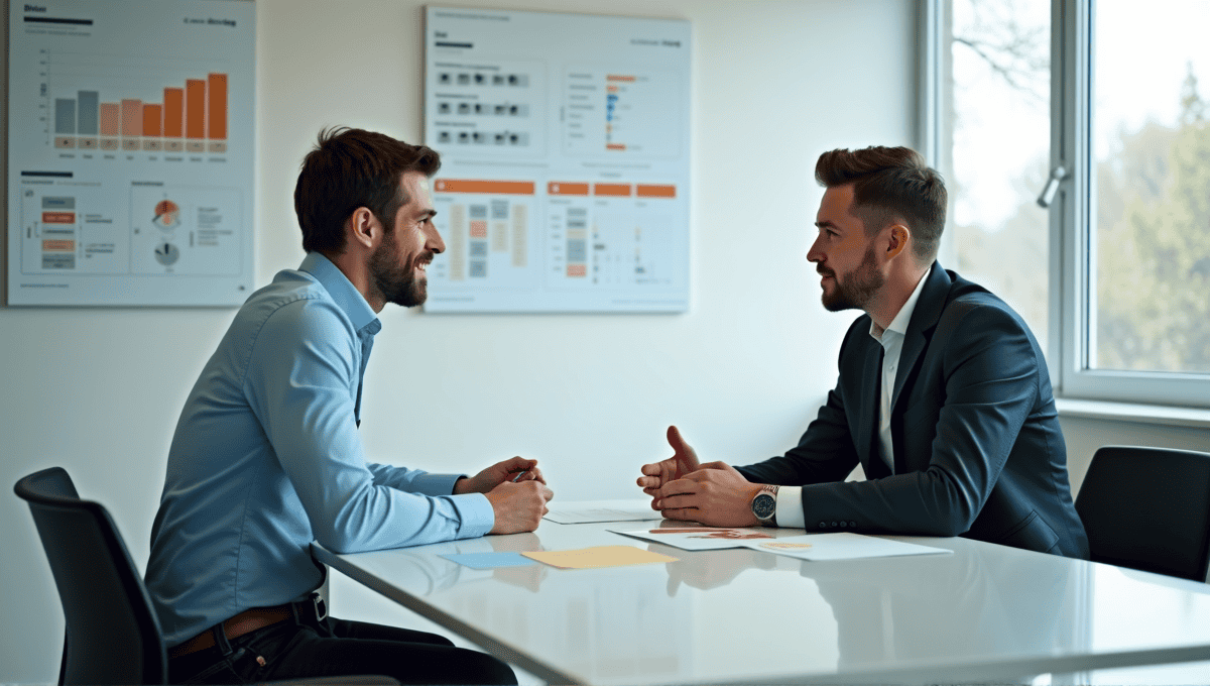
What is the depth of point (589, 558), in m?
1.655
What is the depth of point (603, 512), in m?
2.256
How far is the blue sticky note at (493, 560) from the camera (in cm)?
162.5
